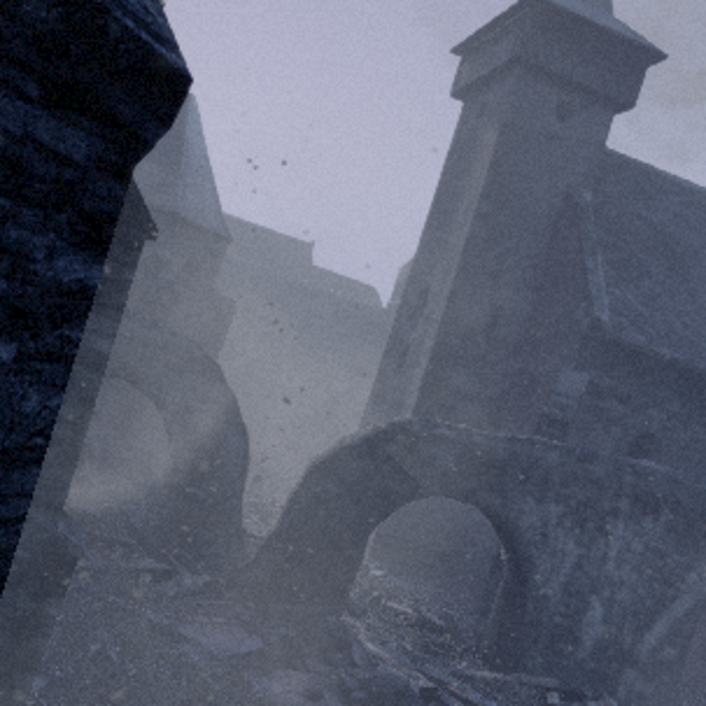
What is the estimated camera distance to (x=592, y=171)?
21.0 metres

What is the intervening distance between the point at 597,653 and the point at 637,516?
2.48 metres

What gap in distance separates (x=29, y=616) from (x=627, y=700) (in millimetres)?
11632

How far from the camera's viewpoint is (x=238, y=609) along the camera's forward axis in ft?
38.9

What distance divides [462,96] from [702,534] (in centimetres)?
1454

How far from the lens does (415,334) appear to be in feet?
69.2

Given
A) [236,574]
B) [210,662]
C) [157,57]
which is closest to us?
[157,57]

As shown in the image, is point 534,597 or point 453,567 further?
point 453,567

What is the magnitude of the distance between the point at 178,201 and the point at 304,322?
20271mm

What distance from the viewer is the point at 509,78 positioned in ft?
67.6

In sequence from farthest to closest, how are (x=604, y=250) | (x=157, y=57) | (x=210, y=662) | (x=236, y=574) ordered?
(x=604, y=250) > (x=236, y=574) > (x=210, y=662) > (x=157, y=57)

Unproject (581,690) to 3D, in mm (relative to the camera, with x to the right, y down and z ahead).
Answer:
(3675, 5554, 13613)

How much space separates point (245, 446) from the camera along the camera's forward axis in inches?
538

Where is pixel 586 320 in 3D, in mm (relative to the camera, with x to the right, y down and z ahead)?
(5321, -869, 18390)

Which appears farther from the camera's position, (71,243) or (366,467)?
(366,467)

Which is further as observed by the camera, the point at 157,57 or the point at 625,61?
the point at 625,61

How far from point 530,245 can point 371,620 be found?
1079cm

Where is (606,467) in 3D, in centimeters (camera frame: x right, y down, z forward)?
(437, 193, 1415)

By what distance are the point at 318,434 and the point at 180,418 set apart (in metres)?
26.9

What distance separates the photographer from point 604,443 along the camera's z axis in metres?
18.6

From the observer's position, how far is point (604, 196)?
21527mm

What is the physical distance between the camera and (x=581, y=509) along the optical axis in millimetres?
13996

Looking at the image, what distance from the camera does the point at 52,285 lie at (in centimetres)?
174
